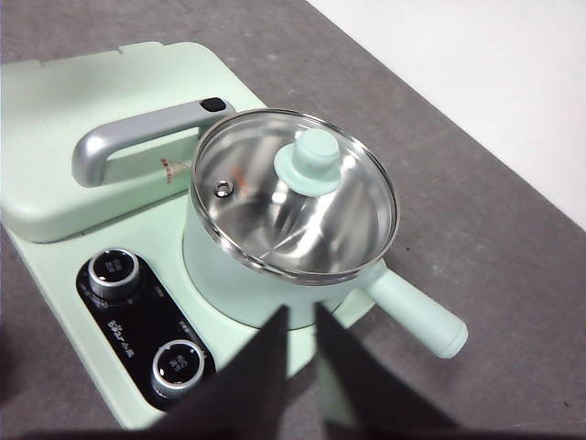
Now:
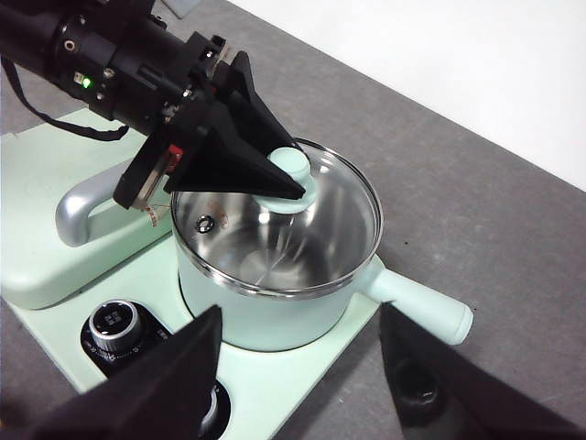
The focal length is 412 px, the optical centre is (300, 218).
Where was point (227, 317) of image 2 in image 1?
[227, 287]
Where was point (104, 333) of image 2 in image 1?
[102, 278]
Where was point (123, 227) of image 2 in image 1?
[137, 178]
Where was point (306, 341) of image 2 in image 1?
[297, 326]
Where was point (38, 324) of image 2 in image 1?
[35, 258]
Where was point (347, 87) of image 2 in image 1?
[376, 83]
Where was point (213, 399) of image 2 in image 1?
[201, 363]
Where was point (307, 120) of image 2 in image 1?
[331, 108]
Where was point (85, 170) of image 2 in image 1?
[108, 113]
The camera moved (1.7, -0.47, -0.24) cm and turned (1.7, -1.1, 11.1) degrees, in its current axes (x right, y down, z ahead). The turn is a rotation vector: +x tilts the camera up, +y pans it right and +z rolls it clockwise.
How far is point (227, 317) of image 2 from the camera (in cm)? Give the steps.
Match in image 1: (227, 287)
Lens distortion: small
Without the rotation = (227, 287) rotated by (-1.7, 1.1, -11.1) degrees = (251, 311)
Disparity in x = 251 - 227 = 24 px
Pixels from centre = 251 - 300 = -49 px
Depth = (focal length * move right - pixels from centre * move ahead) / disparity = (412 * 1.7 - (-49) * (-0.24)) / 24 = (700.4 - 11.76) / 24 = 688.64 / 24 = 28.7 cm
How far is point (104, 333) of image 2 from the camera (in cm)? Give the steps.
Match in image 1: (102, 278)
Lens distortion: small
Without the rotation = (102, 278) rotated by (-1.7, 1.1, -11.1) degrees = (127, 326)
Disparity in x = 127 - 104 = 23 px
Pixels from centre = 127 - 300 = -173 px
Depth = (focal length * move right - pixels from centre * move ahead) / disparity = (412 * 1.7 - (-173) * (-0.24)) / 23 = (700.4 - 41.52) / 23 = 658.88 / 23 = 28.6 cm
